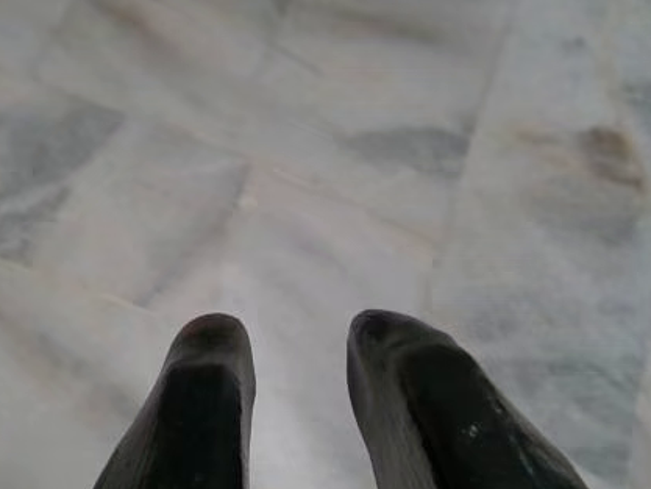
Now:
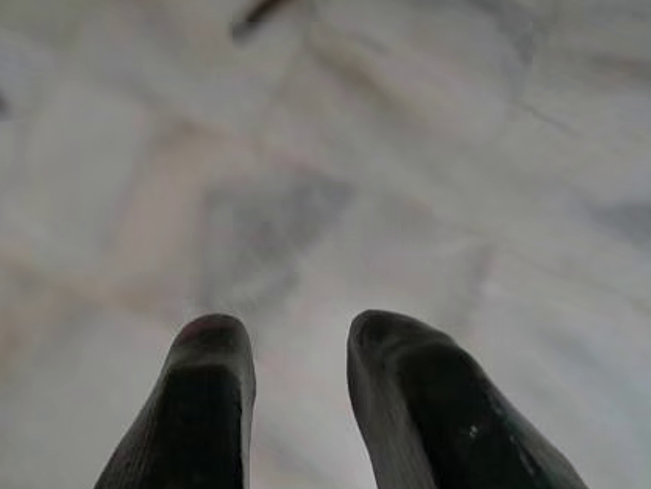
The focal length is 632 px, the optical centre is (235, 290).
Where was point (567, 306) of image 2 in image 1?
[315, 218]
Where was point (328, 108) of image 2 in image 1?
[102, 46]
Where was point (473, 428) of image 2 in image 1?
on the gripper
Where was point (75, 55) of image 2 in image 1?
out of view
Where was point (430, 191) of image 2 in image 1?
[194, 119]
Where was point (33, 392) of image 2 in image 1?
out of view
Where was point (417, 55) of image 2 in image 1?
[186, 3]
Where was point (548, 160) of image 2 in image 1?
[300, 95]
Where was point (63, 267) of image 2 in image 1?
out of view
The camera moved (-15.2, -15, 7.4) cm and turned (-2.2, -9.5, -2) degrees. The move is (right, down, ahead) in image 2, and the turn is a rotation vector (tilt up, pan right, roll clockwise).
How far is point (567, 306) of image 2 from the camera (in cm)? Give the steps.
In image 1: (315, 218)
Lens distortion: small
Corrected for the turn = (315, 218) rotated by (2.2, 9.5, 2) degrees = (429, 195)
Shift in x = 429 - 567 = -138 px
Pixels from centre = 429 - 235 = 194 px
Depth = (focal length × move right - pixels from centre × move ahead) / shift = (632 × (-15.2) - 194 × 7.4) / (-138) = (-9606.4 - 1435.6) / (-138) = -11042 / (-138) = 80.0 cm
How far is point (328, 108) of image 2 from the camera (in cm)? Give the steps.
In image 1: (102, 46)
Lens distortion: small
Corrected for the turn = (102, 46) rotated by (2.2, 9.5, 2) degrees = (216, 20)
Shift in x = 216 - 328 = -112 px
Pixels from centre = 216 - 235 = -19 px
Depth = (focal length × move right - pixels from centre × move ahead) / shift = (632 × (-15.2) - (-19) × 7.4) / (-112) = (-9606.4 - (-140.6)) / (-112) = -9465.8 / (-112) = 84.5 cm
